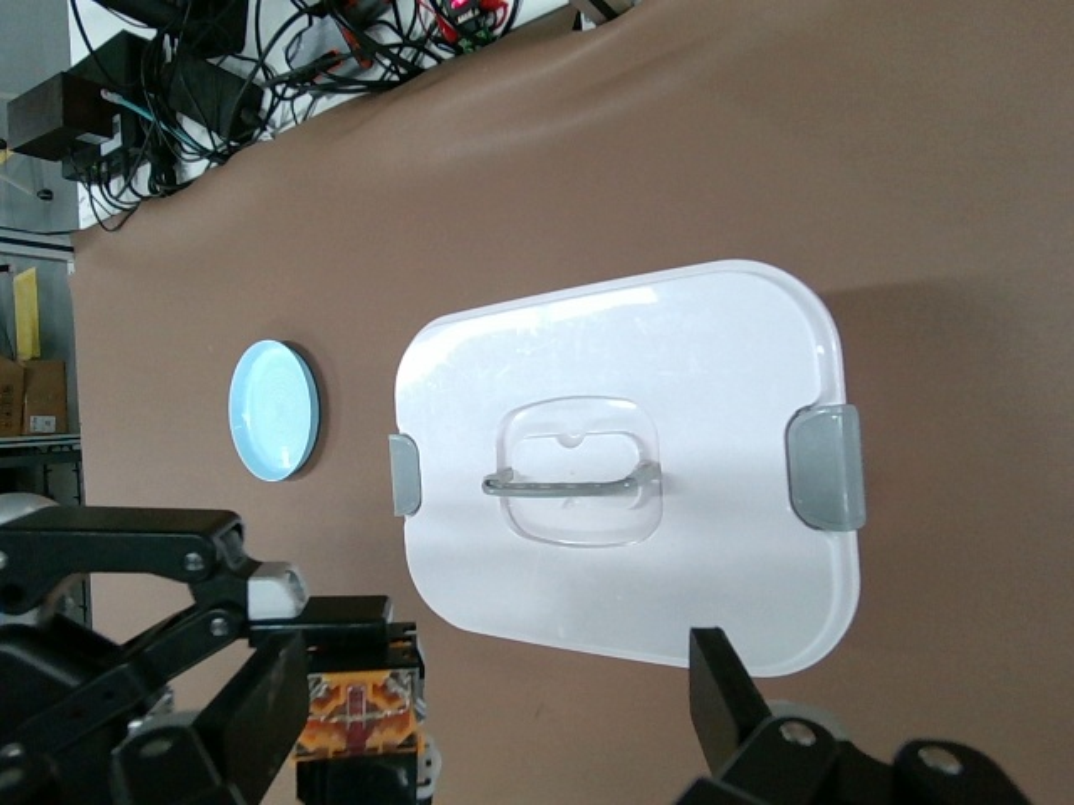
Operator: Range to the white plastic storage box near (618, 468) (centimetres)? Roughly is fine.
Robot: about 41 cm
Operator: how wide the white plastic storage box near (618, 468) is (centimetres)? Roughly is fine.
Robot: about 24 cm
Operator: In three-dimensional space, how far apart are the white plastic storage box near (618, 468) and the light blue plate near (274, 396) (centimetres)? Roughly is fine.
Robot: about 61 cm
